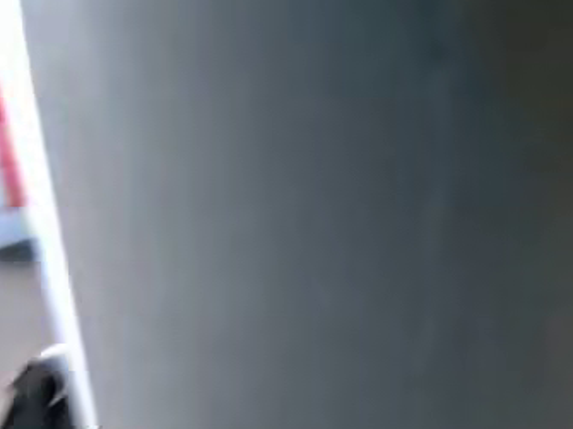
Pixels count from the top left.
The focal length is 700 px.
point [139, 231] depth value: 4.6 centimetres
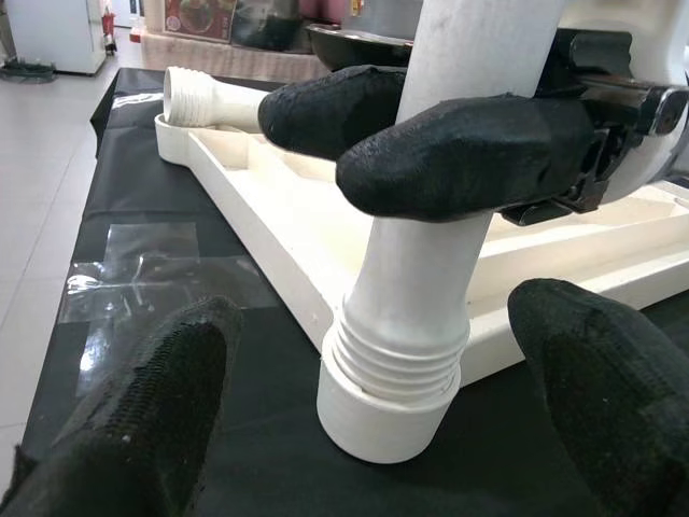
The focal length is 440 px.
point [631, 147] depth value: 12.3 centimetres
